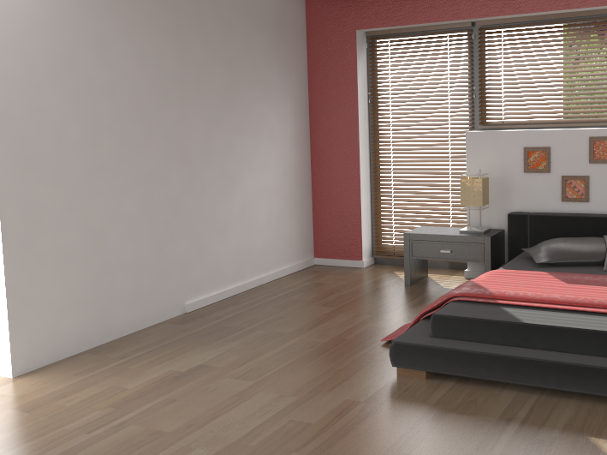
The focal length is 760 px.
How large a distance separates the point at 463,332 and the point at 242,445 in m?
1.33

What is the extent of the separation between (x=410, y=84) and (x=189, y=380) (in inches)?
142

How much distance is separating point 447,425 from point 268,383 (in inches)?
40.0

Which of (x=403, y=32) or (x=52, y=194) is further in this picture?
(x=403, y=32)

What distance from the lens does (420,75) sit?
6511 mm

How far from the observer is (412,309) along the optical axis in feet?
17.4

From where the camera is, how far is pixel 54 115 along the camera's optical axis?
434 centimetres

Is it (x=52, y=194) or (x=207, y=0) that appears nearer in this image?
(x=52, y=194)

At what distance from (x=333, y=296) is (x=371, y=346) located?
133cm

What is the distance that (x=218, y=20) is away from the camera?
5653 millimetres

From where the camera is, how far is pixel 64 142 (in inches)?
174

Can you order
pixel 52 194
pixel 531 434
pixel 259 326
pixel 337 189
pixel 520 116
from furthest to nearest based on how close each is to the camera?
pixel 337 189
pixel 520 116
pixel 259 326
pixel 52 194
pixel 531 434

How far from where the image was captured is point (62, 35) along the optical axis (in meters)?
4.36

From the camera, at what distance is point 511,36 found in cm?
607

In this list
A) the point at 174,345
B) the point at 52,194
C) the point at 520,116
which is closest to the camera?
the point at 52,194

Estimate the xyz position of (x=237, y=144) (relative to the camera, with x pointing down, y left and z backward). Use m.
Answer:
(-0.65, 0.52, -5.94)

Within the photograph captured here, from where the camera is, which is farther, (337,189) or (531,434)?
(337,189)

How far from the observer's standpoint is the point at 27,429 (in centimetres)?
347

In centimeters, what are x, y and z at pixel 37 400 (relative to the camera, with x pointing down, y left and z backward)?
(86, 133, -383)

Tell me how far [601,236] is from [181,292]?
3061 mm

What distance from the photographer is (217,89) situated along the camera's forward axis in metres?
5.68

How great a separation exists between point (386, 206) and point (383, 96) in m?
0.99

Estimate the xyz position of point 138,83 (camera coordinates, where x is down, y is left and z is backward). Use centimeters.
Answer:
(-94, 108, -493)
